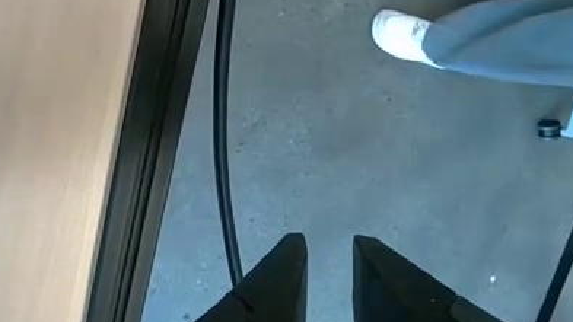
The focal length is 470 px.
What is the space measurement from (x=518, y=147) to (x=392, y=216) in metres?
0.417

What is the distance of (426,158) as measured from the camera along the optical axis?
1204 mm

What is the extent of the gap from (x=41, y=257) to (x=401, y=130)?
3.469 feet

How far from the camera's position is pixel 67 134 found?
0.168m

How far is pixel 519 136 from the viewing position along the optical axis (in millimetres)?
1289

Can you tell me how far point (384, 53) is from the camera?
1091 millimetres

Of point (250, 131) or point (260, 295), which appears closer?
point (260, 295)

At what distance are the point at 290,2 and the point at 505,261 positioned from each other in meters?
1.003

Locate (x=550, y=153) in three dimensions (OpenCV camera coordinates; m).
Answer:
(0.761, -0.021, 1.344)

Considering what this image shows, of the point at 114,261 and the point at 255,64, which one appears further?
the point at 255,64

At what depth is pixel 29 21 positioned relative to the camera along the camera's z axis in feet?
0.510

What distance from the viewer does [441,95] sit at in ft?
3.840

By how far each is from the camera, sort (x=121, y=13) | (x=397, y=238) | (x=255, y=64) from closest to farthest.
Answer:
(x=121, y=13), (x=255, y=64), (x=397, y=238)

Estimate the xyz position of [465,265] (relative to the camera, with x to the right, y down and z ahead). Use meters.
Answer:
(0.523, 0.306, 1.357)

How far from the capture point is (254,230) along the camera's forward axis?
110.3 cm

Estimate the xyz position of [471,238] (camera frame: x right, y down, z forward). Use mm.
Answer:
(529, 221, 1332)

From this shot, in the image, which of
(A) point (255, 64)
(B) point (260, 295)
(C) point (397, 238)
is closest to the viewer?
(B) point (260, 295)

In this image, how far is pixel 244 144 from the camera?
1037 millimetres

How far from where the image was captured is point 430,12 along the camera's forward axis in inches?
43.54

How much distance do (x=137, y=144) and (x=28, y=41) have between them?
0.161 feet

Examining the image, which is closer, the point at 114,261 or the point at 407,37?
the point at 114,261

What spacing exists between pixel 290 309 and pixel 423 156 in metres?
1.183
